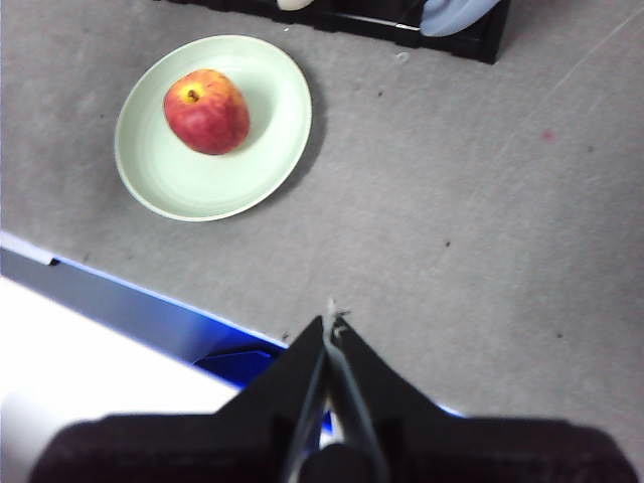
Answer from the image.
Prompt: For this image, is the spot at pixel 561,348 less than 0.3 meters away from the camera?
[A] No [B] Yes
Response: A

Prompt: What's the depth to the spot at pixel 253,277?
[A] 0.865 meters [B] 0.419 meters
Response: B

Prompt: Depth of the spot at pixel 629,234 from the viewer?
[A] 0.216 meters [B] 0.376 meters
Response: B

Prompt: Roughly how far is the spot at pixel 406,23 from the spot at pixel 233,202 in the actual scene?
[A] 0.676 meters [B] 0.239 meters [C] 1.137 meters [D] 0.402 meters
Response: B

